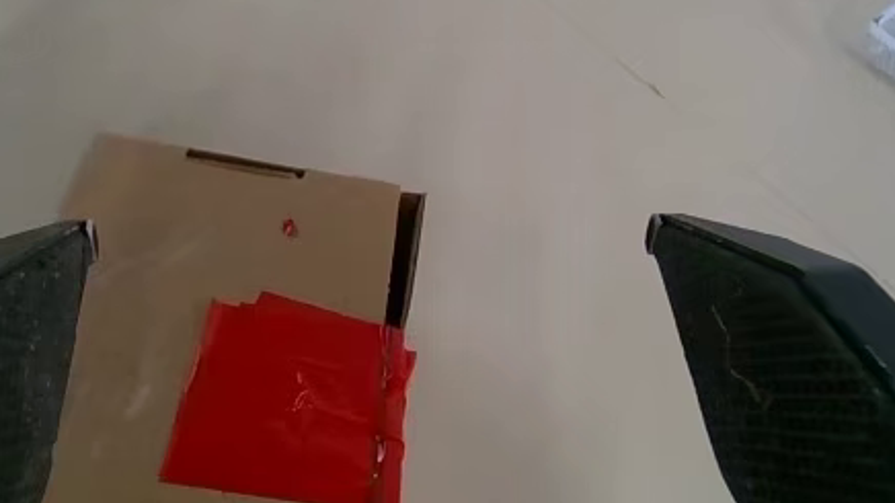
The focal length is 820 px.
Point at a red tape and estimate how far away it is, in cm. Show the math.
Position in the image: (290, 403)
Endpoints: (186, 383), (403, 417)
Span in pixels = √((403 - 186)² + (417 - 383)²) = 220 px
Actual span ≈ 5.0 cm
Distance = focal length × actual span / span in pixels = 820 × 5.0 / 220 = 18.6 cm
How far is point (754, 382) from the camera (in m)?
0.079
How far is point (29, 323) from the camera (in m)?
0.083
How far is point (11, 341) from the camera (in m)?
0.077
